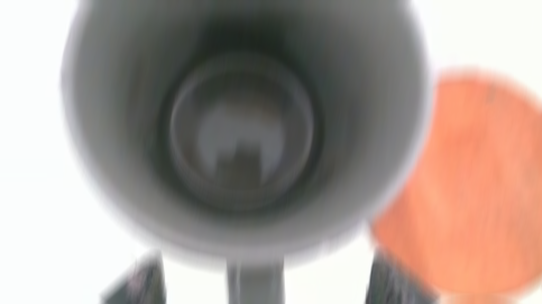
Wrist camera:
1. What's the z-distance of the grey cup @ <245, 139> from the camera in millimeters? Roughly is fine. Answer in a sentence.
The camera is separated from the grey cup @ <245, 139> by 205 millimetres.
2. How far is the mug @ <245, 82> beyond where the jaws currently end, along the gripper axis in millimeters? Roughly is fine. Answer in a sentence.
The forward offset of the mug @ <245, 82> from the gripper's fingertips along the approach axis is 124 millimetres.
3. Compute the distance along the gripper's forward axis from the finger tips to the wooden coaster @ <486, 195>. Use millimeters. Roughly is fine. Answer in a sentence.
The approach-axis offset between the TCP and the wooden coaster @ <486, 195> is 103 millimetres.
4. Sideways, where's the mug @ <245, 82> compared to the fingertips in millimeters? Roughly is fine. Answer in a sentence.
With respect to the gripper tips, the lateral displacement of the mug @ <245, 82> is 9 millimetres left.
